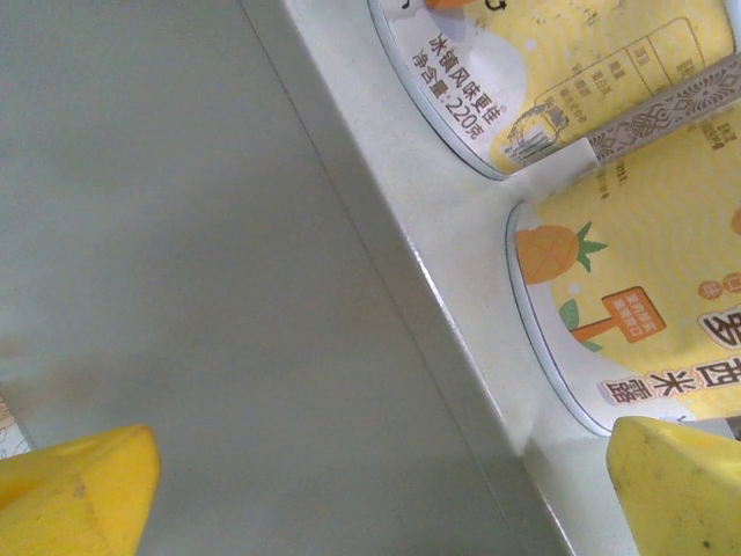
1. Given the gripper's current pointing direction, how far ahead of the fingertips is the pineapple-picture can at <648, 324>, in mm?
approximately 19 mm
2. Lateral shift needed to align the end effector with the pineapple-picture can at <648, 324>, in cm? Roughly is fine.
right 6 cm
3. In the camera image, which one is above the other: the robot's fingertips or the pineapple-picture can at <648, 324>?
the pineapple-picture can at <648, 324>
